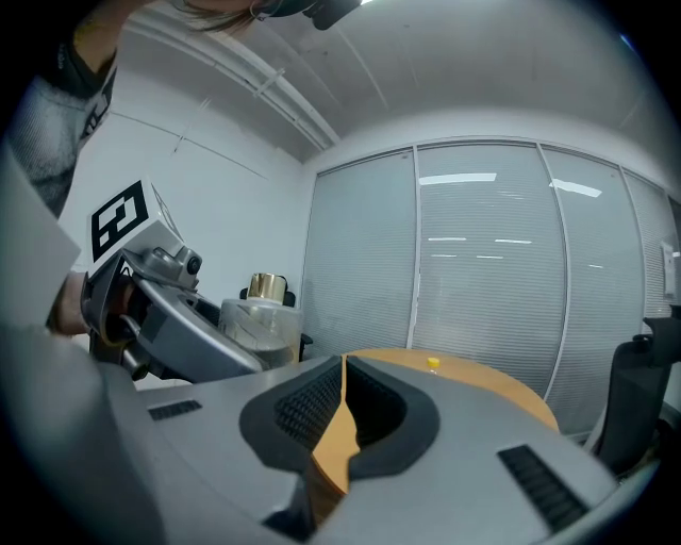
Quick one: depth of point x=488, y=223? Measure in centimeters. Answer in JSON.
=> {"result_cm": 82.8}
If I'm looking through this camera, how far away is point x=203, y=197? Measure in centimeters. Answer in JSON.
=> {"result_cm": 99.6}
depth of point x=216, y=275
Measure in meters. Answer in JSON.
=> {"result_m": 1.130}
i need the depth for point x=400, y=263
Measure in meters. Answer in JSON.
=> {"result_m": 1.128}
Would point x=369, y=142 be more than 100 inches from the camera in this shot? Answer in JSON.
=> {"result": false}
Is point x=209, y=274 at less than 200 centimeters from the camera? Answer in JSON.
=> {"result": true}
